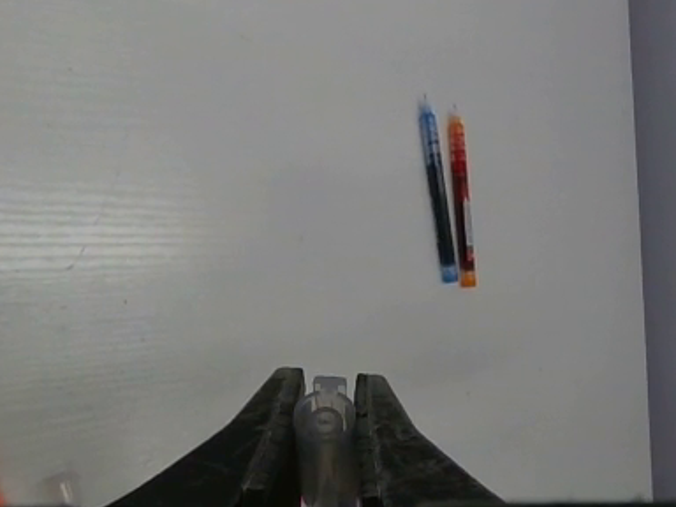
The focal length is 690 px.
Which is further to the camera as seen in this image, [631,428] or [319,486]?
[631,428]

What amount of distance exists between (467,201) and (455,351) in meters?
0.10

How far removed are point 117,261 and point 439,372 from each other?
22.7 cm

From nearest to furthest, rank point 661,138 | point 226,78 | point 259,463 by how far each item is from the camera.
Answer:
point 259,463
point 226,78
point 661,138

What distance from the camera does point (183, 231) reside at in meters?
0.33

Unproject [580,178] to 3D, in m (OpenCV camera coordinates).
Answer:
(0.206, -0.063, 0.586)

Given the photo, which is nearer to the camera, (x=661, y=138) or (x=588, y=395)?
(x=588, y=395)

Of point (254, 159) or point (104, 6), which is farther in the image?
point (254, 159)

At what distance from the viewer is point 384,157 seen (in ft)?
1.39

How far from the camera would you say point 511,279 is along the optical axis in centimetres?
50.8

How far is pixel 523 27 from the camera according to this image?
1.764 ft

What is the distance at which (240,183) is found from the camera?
35.2 centimetres

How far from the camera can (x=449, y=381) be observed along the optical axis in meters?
0.45

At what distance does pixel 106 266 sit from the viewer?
30.1 centimetres

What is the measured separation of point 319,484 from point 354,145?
0.30m

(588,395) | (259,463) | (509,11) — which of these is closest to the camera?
(259,463)

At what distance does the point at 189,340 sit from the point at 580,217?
15.05 inches

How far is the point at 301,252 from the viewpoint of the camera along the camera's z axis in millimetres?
375

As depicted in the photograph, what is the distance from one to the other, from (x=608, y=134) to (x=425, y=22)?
0.839ft

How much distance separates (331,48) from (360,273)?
12.9 centimetres

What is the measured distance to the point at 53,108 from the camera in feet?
0.95

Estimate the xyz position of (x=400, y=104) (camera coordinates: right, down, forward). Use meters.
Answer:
(0.039, -0.092, 0.437)

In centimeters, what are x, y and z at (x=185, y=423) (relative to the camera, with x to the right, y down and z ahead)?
(-7.1, 8.0, 32.0)
